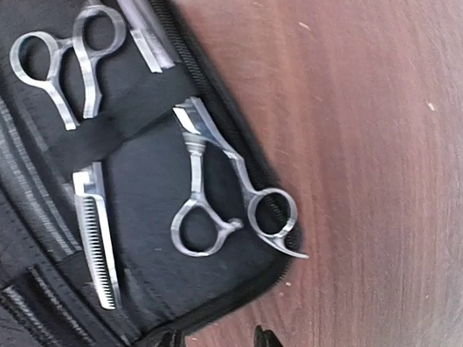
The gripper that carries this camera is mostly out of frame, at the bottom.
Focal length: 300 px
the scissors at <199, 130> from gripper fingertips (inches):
3.5
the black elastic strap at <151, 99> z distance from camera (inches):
5.1
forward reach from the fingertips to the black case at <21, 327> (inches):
0.6
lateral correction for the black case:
left
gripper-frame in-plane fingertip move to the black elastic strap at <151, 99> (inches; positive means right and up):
(-1.2, 2.8)
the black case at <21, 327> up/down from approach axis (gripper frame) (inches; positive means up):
-1.1
